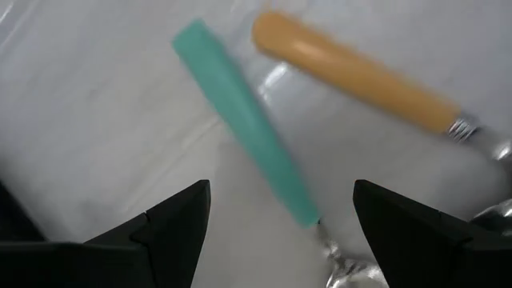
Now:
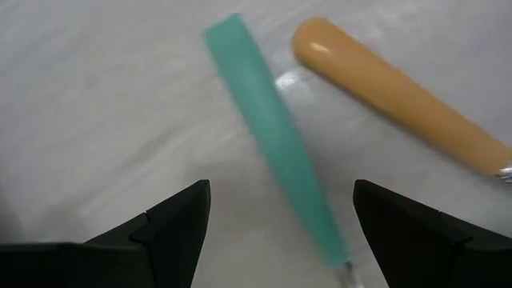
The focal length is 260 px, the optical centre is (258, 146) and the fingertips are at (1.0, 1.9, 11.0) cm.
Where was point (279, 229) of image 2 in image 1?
[268, 200]
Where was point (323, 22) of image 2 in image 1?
[277, 15]
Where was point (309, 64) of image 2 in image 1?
[271, 54]
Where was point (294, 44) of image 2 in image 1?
[254, 37]
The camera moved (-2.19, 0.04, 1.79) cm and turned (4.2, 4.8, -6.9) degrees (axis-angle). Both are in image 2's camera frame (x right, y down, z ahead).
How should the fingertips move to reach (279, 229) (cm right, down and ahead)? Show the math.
Match in image 1: (268, 200)
Lens distortion: small
Corrected for the turn = (268, 200) rotated by (-4.2, -4.8, 6.9) degrees = (238, 220)
Parallax in x = 238 - 279 = -41 px
Pixels from centre = 238 - 258 = -20 px
Depth = (focal length · move right - pixels from centre · move ahead) / parallax = (260 · (-2.19) - (-20) · 1.79) / (-41) = (-569.4 - (-35.8)) / (-41) = -533.6 / (-41) = 13.0 cm
Right of the camera = (x - centre x) · depth / focal length = (279 - 258) · 13.0 / 260 = 1.1 cm
Down from the camera = (y - centre y) · depth / focal length = (229 - 146) · 13.0 / 260 = 4.2 cm
From the fingertips = (right, down, depth) - fingertips = (1.1, 4.2, 13.0) - (1.0, 1.9, 11.0) = (0.1, 2.3, 2.0) cm
Between the fingers? no
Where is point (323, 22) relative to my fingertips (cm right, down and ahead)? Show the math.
Match in image 1: (277, 15)
Lens distortion: small
Corrected for the turn = (277, 15) rotated by (-4.2, -4.8, 6.9) degrees = (269, 40)
Parallax in x = 269 - 323 = -54 px
Pixels from centre = 269 - 258 = 11 px
Depth = (focal length · move right - pixels from centre · move ahead) / parallax = (260 · (-2.19) - 11 · 1.79) / (-54) = (-569.4 - 19.69) / (-54) = -589.09 / (-54) = 10.9 cm
Right of the camera = (x - centre x) · depth / focal length = (323 - 258) · 10.9 / 260 = 2.7 cm
Down from the camera = (y - centre y) · depth / focal length = (22 - 146) · 10.9 / 260 = -5.2 cm
From the fingertips = (right, down, depth) - fingertips = (2.7, -5.2, 10.9) - (1.0, 1.9, 11.0) = (1.7, -7.1, -0.1) cm
Between the fingers? no
